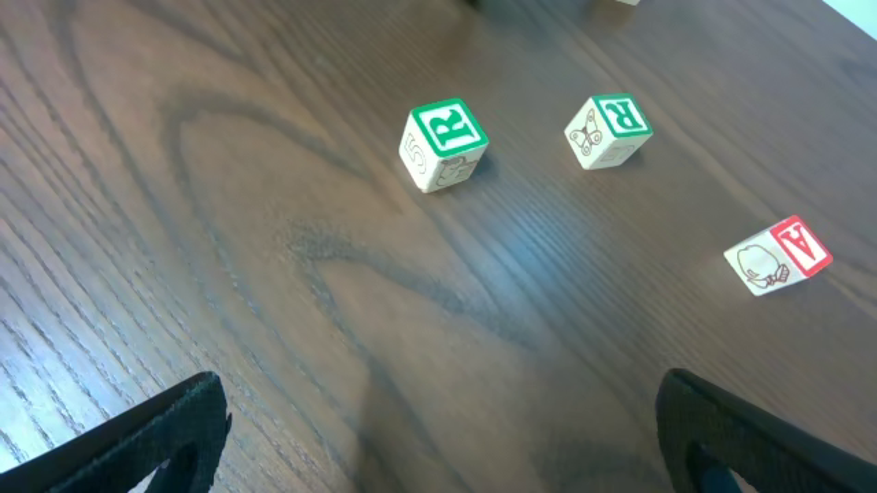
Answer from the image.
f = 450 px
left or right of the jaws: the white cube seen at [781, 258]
Right
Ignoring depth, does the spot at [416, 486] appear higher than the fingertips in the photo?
No
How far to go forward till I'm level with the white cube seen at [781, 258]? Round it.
About 5 in
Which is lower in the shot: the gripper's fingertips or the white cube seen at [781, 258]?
The gripper's fingertips
